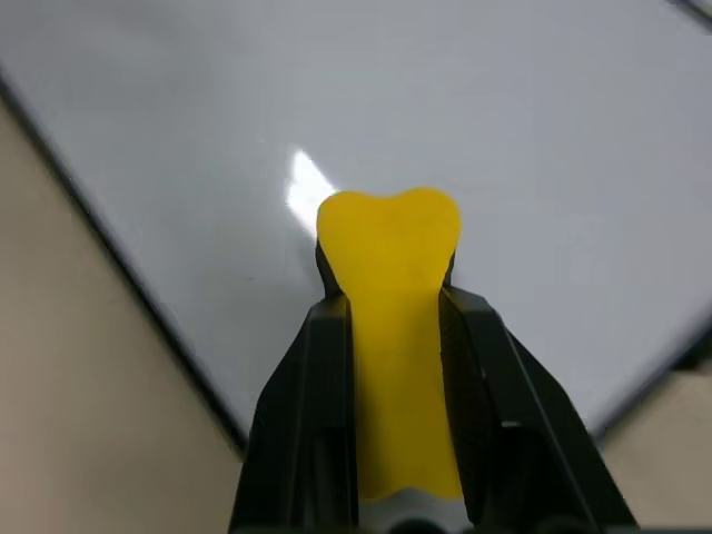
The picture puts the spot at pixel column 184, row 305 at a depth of 11.3cm.
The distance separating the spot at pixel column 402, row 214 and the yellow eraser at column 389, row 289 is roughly 1.9cm.
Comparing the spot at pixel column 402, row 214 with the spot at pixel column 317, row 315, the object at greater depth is the spot at pixel column 402, row 214.
